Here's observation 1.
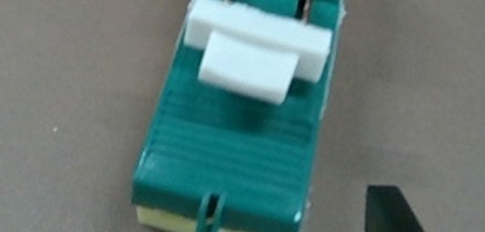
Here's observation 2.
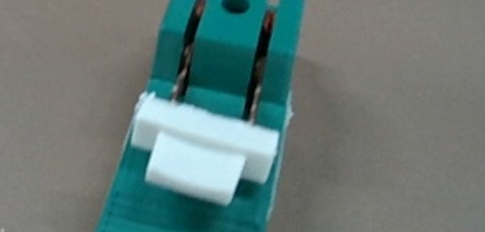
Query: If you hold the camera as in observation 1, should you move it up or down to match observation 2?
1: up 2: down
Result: 1: up
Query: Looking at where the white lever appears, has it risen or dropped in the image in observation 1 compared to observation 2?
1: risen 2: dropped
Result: 1: risen
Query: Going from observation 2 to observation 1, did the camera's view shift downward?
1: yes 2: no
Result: 1: yes
